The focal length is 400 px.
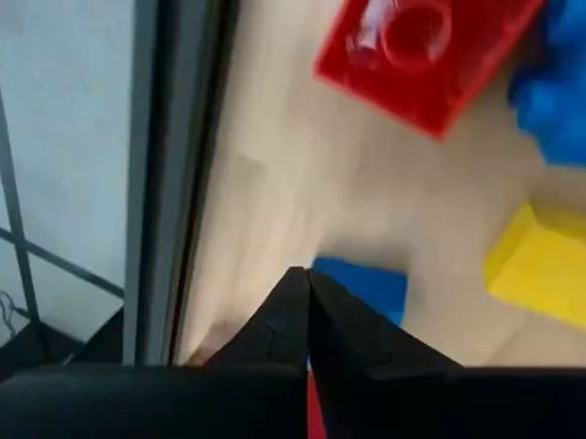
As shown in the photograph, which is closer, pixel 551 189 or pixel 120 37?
pixel 551 189

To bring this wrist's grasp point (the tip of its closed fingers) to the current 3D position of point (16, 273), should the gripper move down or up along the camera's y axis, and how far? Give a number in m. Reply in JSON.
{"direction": "down", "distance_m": 0.217}

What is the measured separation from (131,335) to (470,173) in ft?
0.462

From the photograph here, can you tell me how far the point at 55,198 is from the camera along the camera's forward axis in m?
1.303

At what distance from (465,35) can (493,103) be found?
0.028 m

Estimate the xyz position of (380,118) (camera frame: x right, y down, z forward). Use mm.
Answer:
(23, -27, 107)

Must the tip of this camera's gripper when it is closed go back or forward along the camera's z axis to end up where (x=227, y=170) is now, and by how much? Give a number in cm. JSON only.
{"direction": "forward", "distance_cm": 2.0}

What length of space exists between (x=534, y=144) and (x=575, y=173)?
0.041ft

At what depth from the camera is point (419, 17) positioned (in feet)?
0.245

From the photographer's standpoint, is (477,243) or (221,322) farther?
(221,322)

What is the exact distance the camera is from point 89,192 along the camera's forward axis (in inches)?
48.47

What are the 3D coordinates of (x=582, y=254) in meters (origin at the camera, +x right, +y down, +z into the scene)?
(0.067, 0.008, 0.095)

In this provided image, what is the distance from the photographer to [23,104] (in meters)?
1.129

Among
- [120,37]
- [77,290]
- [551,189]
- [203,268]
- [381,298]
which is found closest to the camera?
[551,189]

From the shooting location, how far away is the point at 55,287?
5.213 feet

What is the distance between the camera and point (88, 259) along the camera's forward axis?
141.6 cm

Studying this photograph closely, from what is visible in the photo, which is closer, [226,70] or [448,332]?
[226,70]

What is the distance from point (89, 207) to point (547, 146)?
4.597 feet

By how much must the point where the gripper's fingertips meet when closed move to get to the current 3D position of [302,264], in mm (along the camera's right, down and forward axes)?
(0, -4, 31)

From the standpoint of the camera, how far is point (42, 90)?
1.079 metres

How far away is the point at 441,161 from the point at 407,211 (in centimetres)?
1.8

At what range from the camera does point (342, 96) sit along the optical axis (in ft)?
0.350

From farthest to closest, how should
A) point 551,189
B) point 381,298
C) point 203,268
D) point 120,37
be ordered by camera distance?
1. point 120,37
2. point 203,268
3. point 381,298
4. point 551,189

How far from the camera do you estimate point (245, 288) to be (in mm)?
156

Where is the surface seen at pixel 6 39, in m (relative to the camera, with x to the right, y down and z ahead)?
(-0.787, -0.495, 1.032)

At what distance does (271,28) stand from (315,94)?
2.0cm

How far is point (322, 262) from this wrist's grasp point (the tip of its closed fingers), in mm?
27
